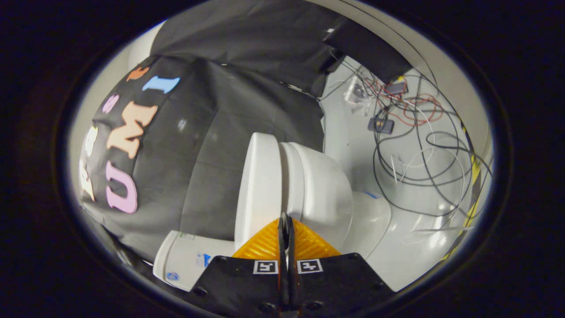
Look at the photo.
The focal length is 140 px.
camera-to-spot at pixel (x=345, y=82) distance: 73cm
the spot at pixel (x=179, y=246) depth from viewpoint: 32cm
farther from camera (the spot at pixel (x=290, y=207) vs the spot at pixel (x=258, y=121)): the spot at pixel (x=258, y=121)
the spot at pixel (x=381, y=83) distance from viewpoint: 42cm
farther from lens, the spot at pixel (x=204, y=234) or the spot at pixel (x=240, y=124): the spot at pixel (x=240, y=124)
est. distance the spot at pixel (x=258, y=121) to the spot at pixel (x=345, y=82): 64cm
